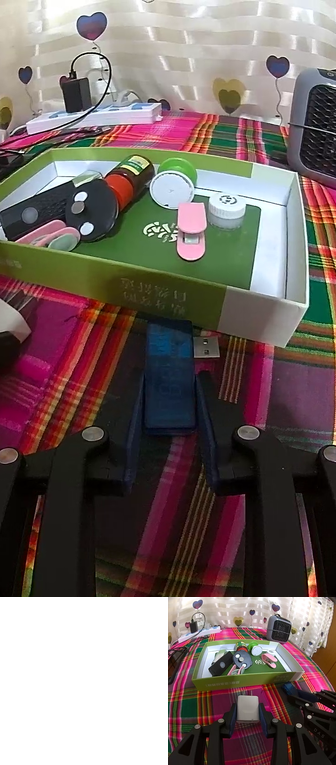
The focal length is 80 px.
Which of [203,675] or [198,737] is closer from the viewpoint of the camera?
[198,737]

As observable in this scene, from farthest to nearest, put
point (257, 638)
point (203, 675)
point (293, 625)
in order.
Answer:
point (293, 625), point (257, 638), point (203, 675)

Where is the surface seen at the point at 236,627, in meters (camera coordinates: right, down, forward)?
(-0.098, -0.362, 0.439)

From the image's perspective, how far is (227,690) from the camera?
13.9cm

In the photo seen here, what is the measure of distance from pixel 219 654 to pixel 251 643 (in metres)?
0.10

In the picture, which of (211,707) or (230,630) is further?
(230,630)

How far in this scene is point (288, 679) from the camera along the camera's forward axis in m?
0.17

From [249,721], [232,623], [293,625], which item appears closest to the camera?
[249,721]

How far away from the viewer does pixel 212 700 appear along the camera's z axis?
122mm

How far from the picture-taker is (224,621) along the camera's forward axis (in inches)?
15.03

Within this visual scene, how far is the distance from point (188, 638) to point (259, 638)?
0.37m

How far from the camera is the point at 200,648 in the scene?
0.721 feet

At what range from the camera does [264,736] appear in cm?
10.0

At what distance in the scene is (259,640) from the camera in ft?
0.75

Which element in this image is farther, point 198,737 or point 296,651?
point 296,651

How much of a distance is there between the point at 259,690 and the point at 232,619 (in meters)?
0.49

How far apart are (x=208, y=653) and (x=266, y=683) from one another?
0.19m

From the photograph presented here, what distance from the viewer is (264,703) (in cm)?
13.7

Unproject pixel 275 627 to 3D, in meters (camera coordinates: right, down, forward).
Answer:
(0.101, -0.224, 0.267)

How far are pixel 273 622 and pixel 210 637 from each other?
28.0cm

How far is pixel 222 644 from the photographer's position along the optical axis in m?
0.20

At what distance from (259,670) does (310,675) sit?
0.19m

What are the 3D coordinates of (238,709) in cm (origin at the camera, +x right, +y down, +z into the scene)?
(-1.8, 3.9, 10.5)
